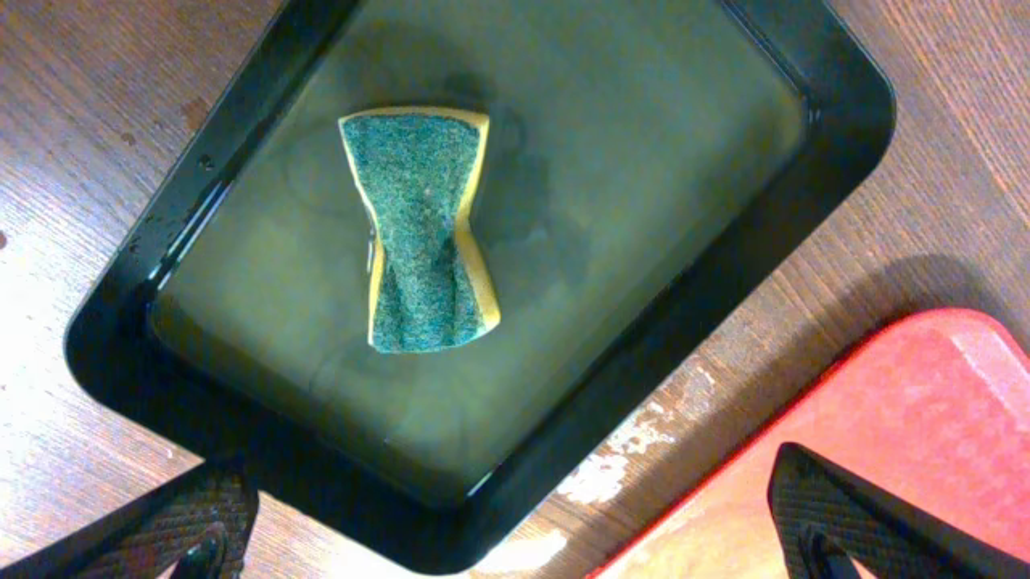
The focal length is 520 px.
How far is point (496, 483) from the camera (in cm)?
25.5
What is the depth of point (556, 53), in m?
0.203
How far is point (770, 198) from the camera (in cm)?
22.3
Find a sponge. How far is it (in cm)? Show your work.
Position in the image: (416, 145)
Endpoints: (413, 108), (427, 350)
Apparent size = sqrt((427 - 413)^2 + (350 - 108)^2) = 242 px
Actual size: about 8.9 cm
Depth = focal length * actual size / apparent size = 520 * 8.9 / 242 = 19.1 cm
